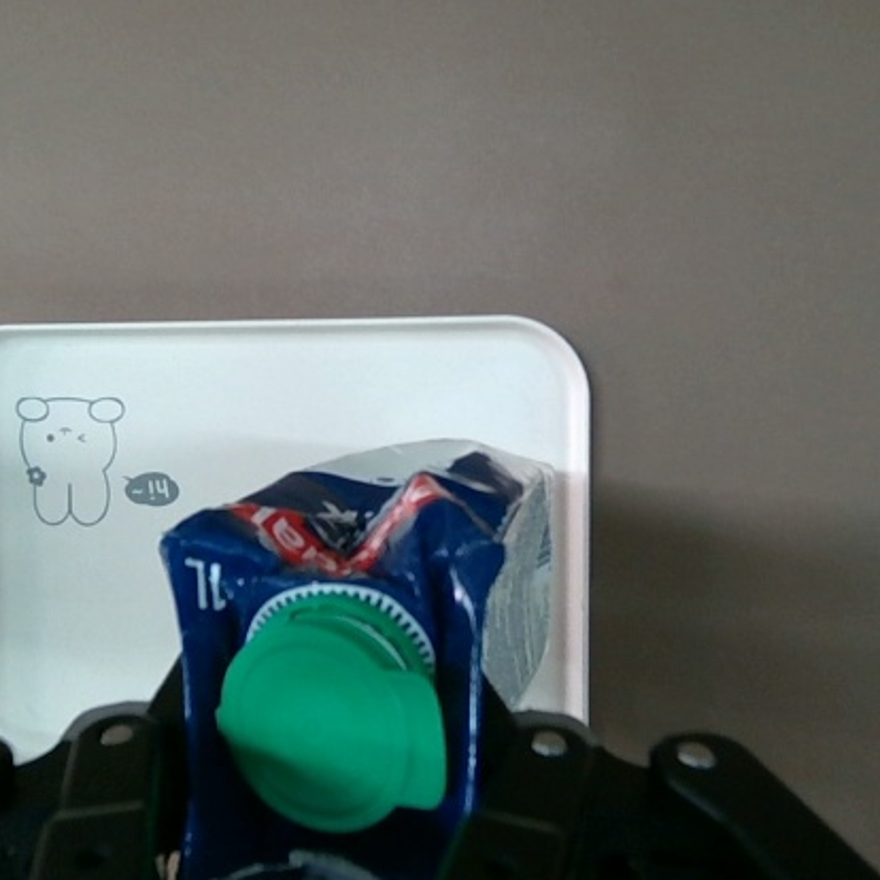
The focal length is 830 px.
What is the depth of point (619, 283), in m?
0.343
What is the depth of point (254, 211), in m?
0.379
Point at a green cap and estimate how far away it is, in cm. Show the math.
Pixel: (328, 715)
Opposite edges: (306, 588), (348, 829)
Size in pixels = √((348 - 306)² + (829 - 588)²) = 245 px
Actual size ≈ 3.4 cm
Distance from the camera = focal length × actual size / size in pixels = 830 × 3.4 / 245 = 11.5 cm
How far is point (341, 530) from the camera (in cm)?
13.1
